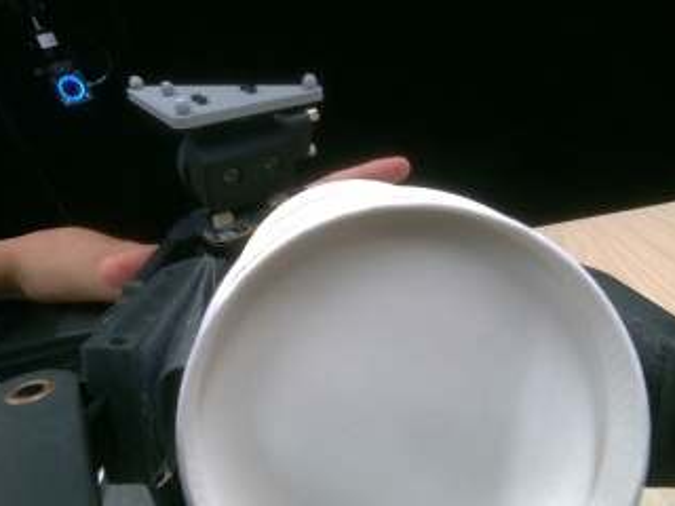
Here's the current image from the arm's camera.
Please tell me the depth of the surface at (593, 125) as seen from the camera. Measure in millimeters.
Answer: From where the picture was taken, the surface at (593, 125) is about 1037 millimeters away.
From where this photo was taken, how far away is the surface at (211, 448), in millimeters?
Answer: Looking through the camera, the surface at (211, 448) is about 64 millimeters away.
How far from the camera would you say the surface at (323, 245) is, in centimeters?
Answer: The z-distance from the camera to the surface at (323, 245) is 6.3 centimeters.
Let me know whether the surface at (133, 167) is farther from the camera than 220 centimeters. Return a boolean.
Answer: false
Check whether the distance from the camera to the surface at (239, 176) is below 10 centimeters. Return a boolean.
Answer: false
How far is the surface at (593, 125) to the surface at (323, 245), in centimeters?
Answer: Measured point to point, the surface at (593, 125) and the surface at (323, 245) are 116.9 centimeters apart.
